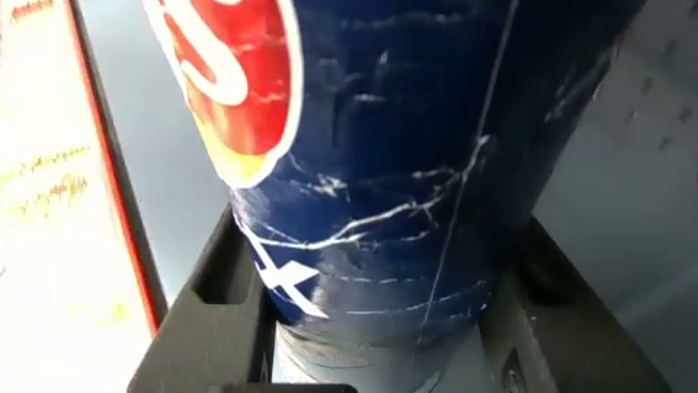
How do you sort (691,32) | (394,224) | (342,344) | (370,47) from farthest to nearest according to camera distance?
(691,32), (342,344), (394,224), (370,47)

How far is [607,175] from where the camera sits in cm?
30.0

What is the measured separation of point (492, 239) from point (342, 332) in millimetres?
33

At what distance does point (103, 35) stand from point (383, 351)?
1.438 ft

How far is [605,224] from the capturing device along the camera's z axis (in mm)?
283

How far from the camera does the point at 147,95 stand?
0.378 meters

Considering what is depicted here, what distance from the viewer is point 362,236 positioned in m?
0.067

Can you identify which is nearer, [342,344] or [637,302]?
[342,344]

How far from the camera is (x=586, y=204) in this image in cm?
29.0

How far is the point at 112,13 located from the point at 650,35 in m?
0.437

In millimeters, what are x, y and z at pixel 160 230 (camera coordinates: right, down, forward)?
(-120, 22, 306)

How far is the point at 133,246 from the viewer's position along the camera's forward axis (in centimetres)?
29.3

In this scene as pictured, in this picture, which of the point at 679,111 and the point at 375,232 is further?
the point at 679,111

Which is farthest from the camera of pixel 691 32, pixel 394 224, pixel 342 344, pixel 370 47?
pixel 691 32

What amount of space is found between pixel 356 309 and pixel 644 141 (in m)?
0.278

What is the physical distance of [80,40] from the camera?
0.425 metres

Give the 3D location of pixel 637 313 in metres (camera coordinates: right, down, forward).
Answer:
(0.151, 0.061, 0.256)

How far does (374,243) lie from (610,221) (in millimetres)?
261

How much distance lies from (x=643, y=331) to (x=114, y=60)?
42.8cm

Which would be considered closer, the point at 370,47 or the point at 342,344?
the point at 370,47

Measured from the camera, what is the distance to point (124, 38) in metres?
0.422

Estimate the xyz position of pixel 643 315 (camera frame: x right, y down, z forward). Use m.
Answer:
(0.154, 0.062, 0.256)

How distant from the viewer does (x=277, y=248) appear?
2.91 inches
